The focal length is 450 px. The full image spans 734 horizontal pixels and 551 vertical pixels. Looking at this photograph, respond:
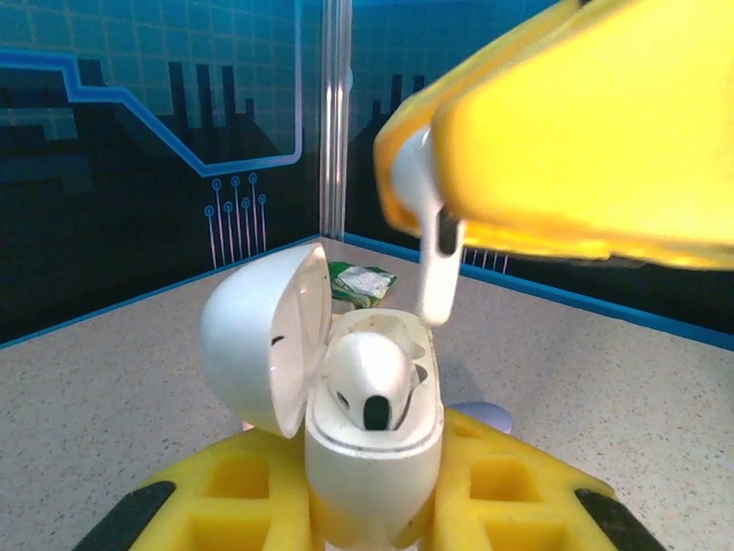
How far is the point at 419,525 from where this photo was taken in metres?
0.061

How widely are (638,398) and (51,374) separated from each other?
1.923ft

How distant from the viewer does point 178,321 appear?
1.789ft

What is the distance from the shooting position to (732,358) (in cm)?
52.8

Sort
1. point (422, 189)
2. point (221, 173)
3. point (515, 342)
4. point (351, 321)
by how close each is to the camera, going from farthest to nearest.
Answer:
point (221, 173) > point (515, 342) > point (351, 321) > point (422, 189)

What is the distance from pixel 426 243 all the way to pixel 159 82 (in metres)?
0.639

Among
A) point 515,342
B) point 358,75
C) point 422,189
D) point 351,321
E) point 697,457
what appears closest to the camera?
point 422,189

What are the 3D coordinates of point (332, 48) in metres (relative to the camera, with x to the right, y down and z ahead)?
(-0.062, -0.402, 0.791)

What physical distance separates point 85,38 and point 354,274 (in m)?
0.422

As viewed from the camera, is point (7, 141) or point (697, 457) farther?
point (7, 141)

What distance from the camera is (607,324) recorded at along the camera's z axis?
593 mm

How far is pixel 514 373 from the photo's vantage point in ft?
1.569

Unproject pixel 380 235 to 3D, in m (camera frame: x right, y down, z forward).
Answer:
(0.026, -0.078, 0.894)

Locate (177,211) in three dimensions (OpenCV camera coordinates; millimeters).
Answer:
(-278, -92, 651)

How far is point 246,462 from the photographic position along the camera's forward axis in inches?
2.69

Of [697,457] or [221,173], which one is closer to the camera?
[697,457]

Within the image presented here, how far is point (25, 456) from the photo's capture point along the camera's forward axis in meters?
0.342

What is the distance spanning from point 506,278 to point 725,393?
344 millimetres

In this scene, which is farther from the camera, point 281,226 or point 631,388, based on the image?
point 281,226

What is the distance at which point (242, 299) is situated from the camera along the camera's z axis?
0.205 feet

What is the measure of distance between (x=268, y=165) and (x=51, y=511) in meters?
0.588

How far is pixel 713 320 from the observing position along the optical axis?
0.612m

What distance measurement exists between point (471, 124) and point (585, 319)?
2.033 feet
